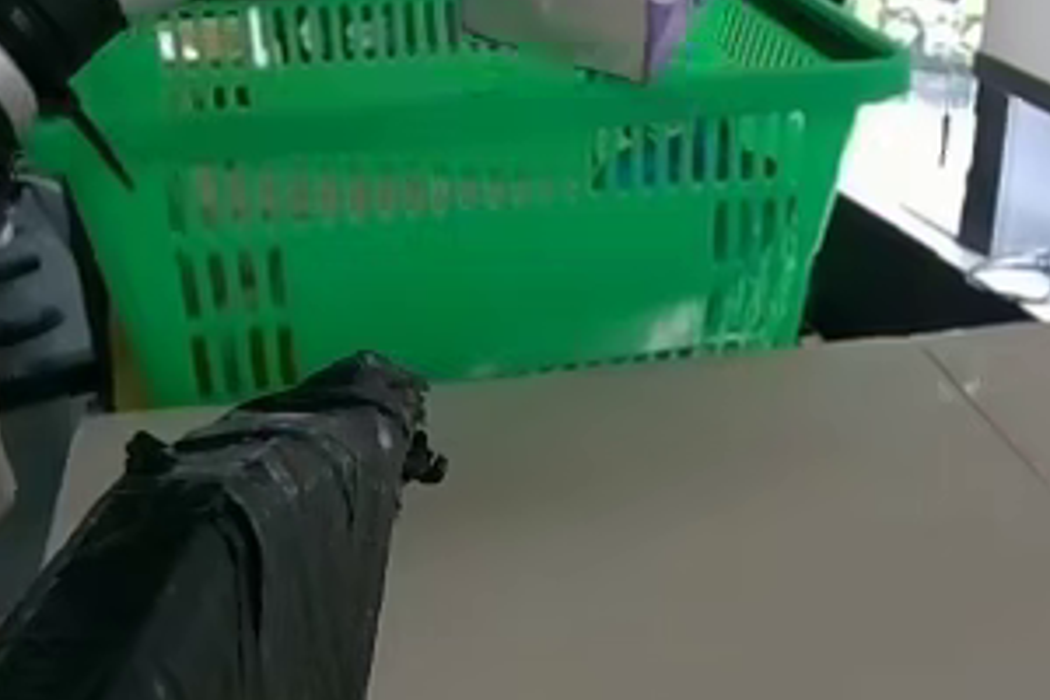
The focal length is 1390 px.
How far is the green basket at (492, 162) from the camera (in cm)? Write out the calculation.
Physical span: about 32.6 cm
Edges: (79, 202), (849, 129)
Span in pixels = sqrt((849 - 79)^2 + (202 - 129)^2) = 773 px
Depth = focal length * physical span / span in pixels = 1390 * 32.6 / 773 = 58.6 cm
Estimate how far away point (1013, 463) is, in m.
0.567
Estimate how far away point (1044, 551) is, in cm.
50.8
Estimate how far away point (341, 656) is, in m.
0.086
